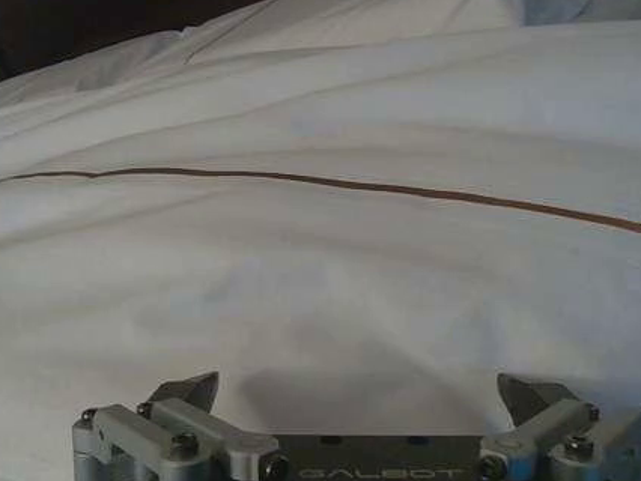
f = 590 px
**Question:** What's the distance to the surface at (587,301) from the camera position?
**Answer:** Maybe 22.1 cm.

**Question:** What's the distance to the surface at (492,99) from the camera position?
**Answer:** Maybe 32.5 cm.

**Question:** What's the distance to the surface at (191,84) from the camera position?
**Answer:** Maybe 42.7 cm.

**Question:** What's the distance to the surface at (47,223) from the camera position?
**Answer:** Maybe 35.5 cm.

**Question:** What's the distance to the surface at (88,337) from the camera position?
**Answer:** Maybe 26.3 cm.

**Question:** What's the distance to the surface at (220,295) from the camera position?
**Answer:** Maybe 25.9 cm.

